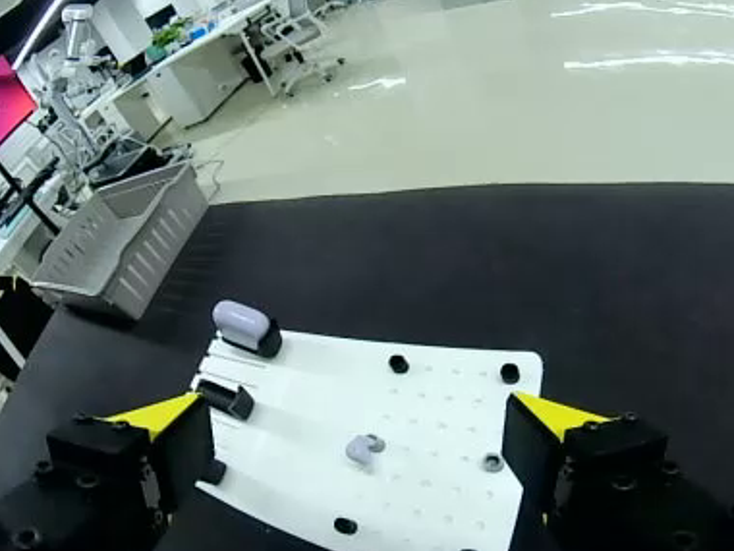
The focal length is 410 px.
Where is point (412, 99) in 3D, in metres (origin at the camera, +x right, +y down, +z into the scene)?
(0.265, -1.026, 2.228)

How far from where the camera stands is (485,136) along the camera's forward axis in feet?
5.704

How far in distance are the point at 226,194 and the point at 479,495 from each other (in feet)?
7.844

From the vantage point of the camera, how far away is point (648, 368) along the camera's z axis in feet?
0.717

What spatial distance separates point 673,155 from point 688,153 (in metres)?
0.076

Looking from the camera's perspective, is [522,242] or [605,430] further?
[522,242]

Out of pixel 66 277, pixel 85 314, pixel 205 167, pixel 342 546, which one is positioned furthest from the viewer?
pixel 205 167

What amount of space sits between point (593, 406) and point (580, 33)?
2.805 m

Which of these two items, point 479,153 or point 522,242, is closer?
point 522,242

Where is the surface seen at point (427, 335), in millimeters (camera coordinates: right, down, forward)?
(46, 46, 306)

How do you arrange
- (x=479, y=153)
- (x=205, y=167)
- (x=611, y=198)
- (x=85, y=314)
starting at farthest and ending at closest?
(x=205, y=167), (x=479, y=153), (x=85, y=314), (x=611, y=198)

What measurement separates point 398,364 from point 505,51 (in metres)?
2.621

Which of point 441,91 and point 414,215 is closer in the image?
point 414,215

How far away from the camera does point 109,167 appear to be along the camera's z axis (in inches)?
82.63

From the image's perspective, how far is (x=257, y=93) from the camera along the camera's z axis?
3448 millimetres

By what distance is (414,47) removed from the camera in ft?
9.227

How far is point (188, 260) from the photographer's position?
511mm

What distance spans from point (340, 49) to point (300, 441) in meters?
3.863

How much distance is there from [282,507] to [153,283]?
36.5cm

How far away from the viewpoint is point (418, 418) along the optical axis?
0.262 meters

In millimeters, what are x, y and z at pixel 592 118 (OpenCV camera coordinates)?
(1003, -689, 1527)

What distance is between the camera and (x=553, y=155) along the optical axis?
4.851 ft

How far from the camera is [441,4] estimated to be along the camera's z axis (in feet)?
11.167
